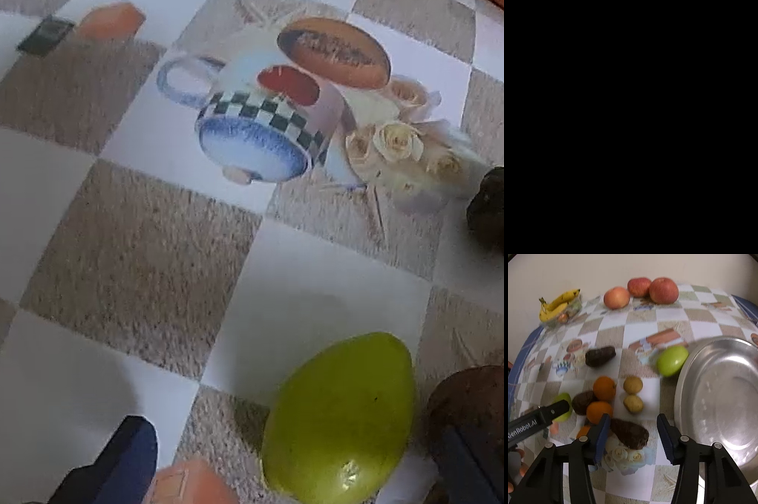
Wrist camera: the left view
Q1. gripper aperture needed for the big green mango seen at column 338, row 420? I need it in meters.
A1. 0.038 meters or so.

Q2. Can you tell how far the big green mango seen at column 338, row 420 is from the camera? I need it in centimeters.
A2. It's about 10.8 centimeters away.

